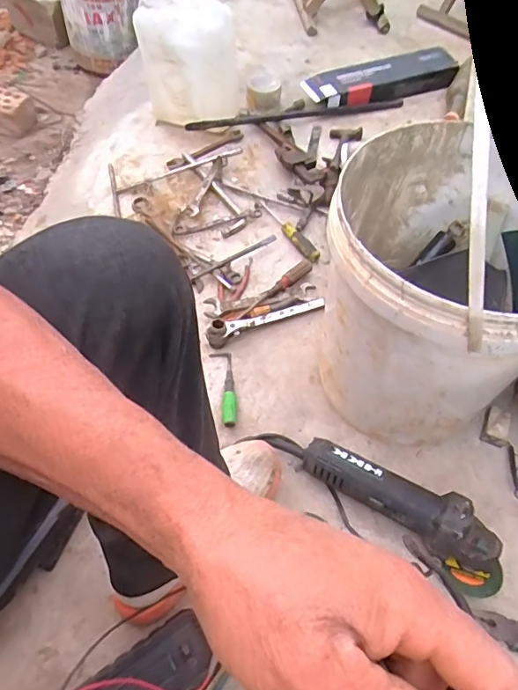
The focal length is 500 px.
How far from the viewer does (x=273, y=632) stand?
0.554 ft

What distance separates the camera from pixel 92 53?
4.835ft

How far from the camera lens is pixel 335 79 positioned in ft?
3.724

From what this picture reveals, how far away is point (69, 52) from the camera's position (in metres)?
1.544

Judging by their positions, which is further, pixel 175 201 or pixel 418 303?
pixel 175 201

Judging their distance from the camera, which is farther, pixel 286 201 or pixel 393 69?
pixel 393 69

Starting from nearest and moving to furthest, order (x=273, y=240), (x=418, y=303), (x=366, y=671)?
(x=366, y=671) < (x=418, y=303) < (x=273, y=240)

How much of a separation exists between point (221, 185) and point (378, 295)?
24.46 inches

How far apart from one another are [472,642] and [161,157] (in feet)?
3.540

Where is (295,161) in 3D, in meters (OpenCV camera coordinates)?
(0.074, -0.371, 1.017)

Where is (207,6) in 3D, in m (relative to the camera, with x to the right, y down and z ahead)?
(-0.093, -0.611, 0.907)

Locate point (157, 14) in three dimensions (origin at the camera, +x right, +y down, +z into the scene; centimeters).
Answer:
(-19.2, -62.4, 94.9)

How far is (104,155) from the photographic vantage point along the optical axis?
110.8 cm

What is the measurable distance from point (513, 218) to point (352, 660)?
647 mm

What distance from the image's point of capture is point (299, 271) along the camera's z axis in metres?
0.903

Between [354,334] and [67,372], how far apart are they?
42.6 centimetres

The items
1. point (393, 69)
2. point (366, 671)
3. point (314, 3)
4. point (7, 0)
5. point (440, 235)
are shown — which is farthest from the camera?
point (7, 0)

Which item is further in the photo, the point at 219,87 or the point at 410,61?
the point at 410,61

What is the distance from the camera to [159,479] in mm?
206

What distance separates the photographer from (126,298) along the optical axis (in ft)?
1.020

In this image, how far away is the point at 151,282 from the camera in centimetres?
32.5

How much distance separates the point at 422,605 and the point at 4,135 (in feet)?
5.284

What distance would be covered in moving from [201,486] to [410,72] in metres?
1.209
